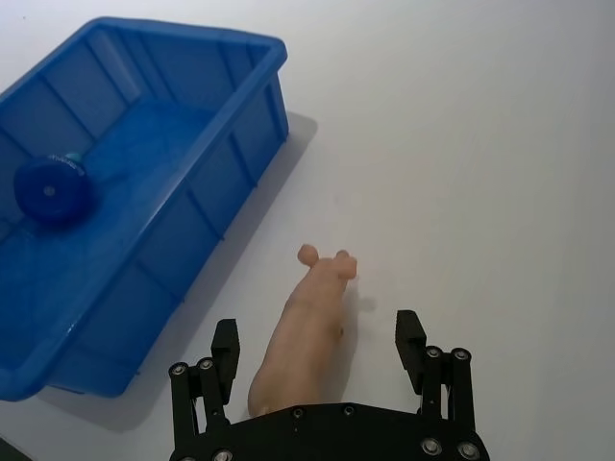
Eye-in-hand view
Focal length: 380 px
What's the z-distance of the pale pink pig doll at 309,313 from the camera? A rough figure will do.
17 cm

What's the z-distance of the white table at 481,143 from the camera? A rough figure will do.
27 cm

What's the z-distance of the blue bin at 240,134 from the camera? A rough figure will do.
24 cm

What's the z-distance of the point at 583,241 from the camera? A rough figure will do.
22 cm

What's the z-distance of the point at 266,380 from the camera? A rough figure will do.
15 cm

What's the z-distance of the point at 552,343 from the camera? A rough figure will do.
19 cm

Next, the distance between the pale pink pig doll at 309,313 and the point at 450,43. A rough figure will do.
29 cm

